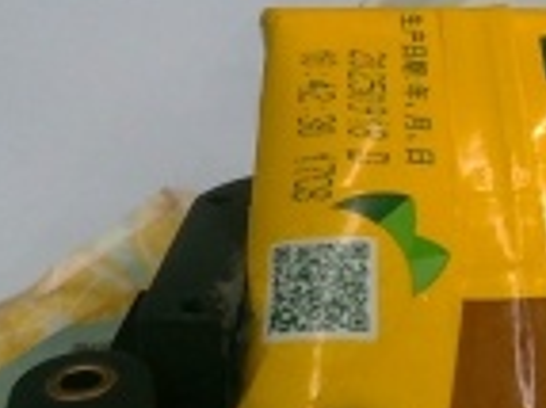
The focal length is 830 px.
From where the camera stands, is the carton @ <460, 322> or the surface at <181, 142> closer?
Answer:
the carton @ <460, 322>
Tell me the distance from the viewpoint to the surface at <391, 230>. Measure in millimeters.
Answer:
86 millimeters
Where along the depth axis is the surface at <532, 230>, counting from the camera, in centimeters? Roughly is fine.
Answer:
9 centimeters
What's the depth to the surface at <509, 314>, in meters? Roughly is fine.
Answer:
0.08 meters
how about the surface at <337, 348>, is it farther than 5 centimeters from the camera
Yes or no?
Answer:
yes
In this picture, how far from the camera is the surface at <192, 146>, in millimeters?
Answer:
302 millimeters
